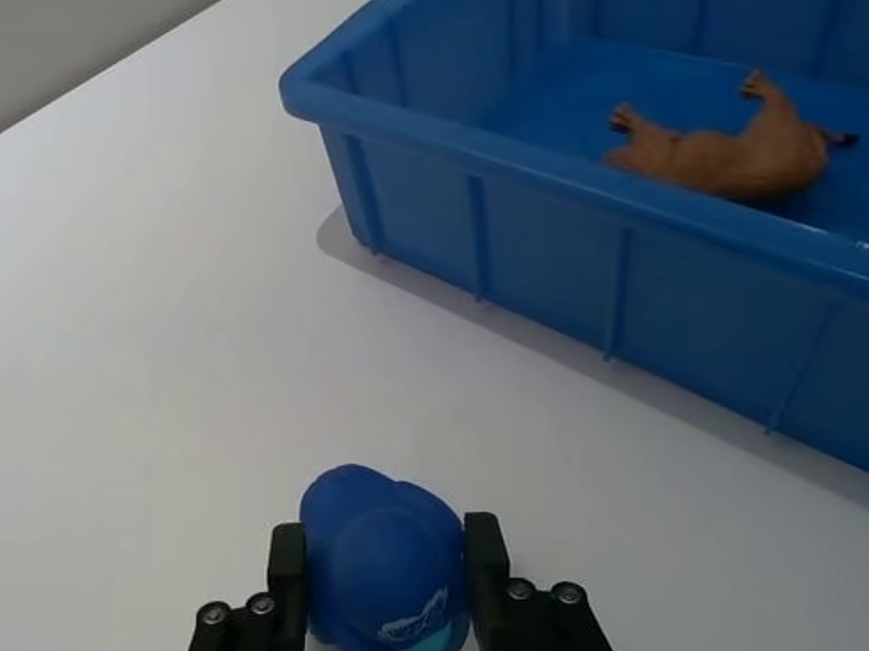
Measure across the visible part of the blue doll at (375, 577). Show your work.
Actual size ~ 3.6 cm
Edges: (310, 583), (466, 569)
Apparent size = sqrt((466 - 310)**2 + (583 - 569)**2) = 157 px
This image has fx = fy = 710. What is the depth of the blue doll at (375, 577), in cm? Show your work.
Distance from the camera = focal length * actual size / apparent size = 710 * 3.6 / 157 = 16.3 cm
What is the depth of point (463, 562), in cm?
16.3
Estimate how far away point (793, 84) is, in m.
0.267
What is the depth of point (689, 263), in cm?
15.9
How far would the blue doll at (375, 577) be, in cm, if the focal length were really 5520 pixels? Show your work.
Distance from the camera = focal length * actual size / apparent size = 5520 * 3.6 / 157 = 126.6 cm
